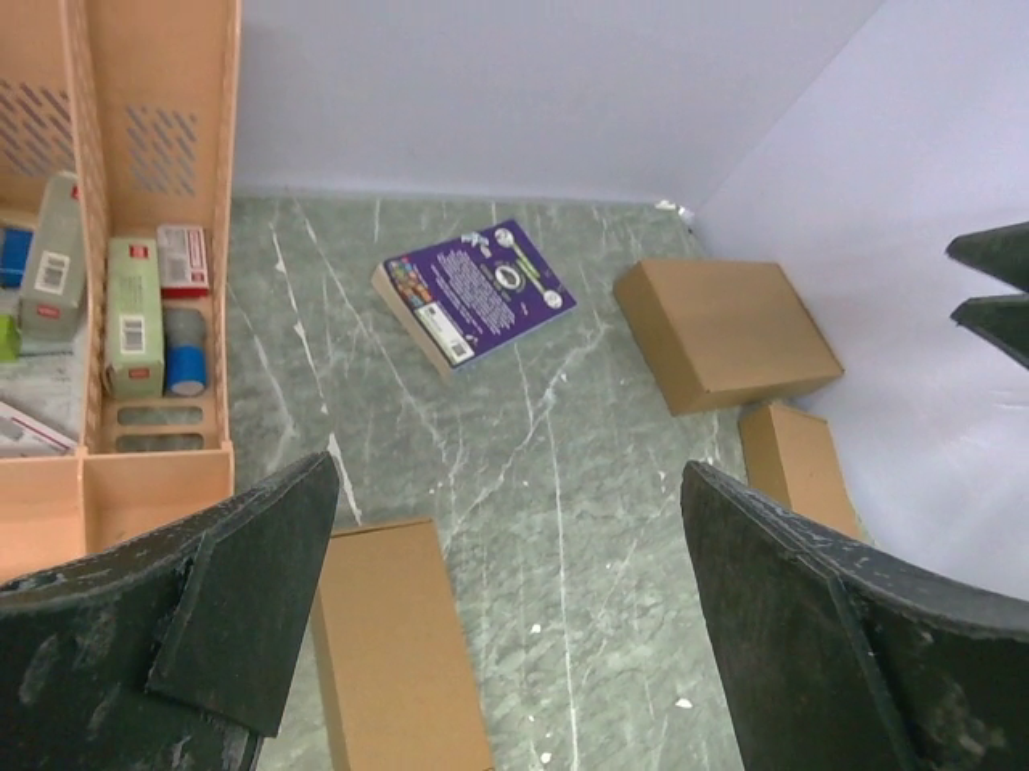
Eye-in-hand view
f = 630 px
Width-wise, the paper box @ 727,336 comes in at 188 millimetres.
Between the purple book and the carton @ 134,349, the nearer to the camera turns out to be the carton.
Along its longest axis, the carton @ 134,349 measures 124 millimetres.
